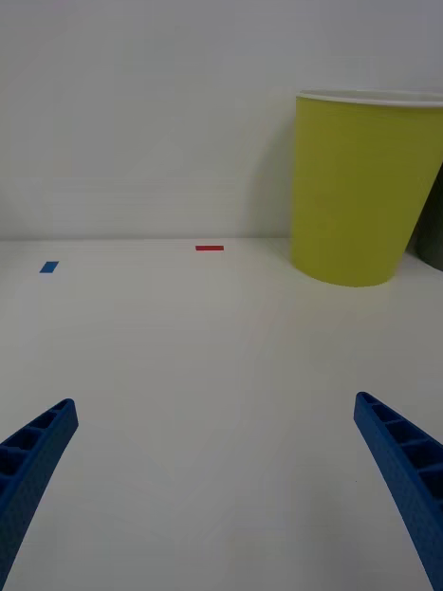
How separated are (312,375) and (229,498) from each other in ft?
0.494

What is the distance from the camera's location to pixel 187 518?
23.9 centimetres

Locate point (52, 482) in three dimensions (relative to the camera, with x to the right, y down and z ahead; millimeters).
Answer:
(-119, 132, 258)

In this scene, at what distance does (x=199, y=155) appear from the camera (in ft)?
1.882

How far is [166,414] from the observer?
12.37 inches

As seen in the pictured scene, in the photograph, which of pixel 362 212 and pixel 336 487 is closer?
pixel 336 487

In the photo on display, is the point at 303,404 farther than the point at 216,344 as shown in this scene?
No

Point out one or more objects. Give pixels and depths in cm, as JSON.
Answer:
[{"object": "light green bin", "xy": [363, 184], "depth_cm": 43.2}]

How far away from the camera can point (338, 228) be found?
1.555 ft

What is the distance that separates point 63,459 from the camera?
27.4 centimetres

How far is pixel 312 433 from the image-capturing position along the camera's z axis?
11.79 inches

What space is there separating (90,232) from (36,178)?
113 mm

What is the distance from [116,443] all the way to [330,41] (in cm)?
56.4

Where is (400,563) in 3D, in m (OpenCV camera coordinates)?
(0.106, 0.159, 0.217)

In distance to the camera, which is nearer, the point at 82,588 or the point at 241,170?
the point at 82,588

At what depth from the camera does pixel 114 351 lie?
38.5cm

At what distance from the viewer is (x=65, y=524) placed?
23.5cm

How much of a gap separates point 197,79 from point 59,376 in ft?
1.418
